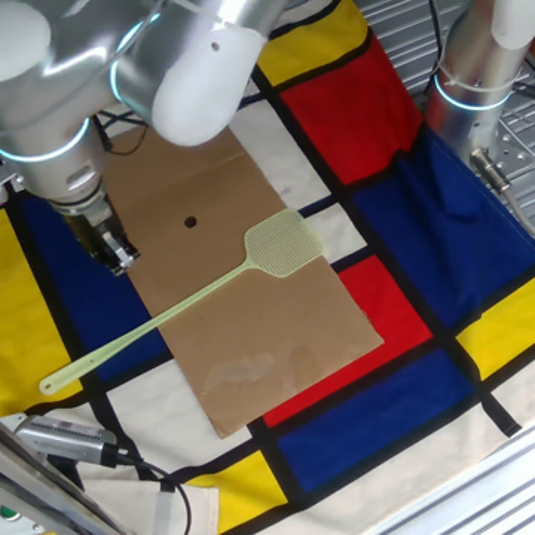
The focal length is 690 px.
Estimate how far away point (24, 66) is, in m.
0.581
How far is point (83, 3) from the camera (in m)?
0.619
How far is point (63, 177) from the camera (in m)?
0.711
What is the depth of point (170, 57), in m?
0.598
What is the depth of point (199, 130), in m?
0.634
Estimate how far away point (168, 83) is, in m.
0.596
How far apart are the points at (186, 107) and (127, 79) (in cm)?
6.6
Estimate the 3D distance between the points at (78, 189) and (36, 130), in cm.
10.6
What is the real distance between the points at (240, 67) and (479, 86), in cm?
53.7
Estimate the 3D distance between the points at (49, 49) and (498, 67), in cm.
66.0
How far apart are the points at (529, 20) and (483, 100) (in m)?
0.160
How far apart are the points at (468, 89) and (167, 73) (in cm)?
59.5
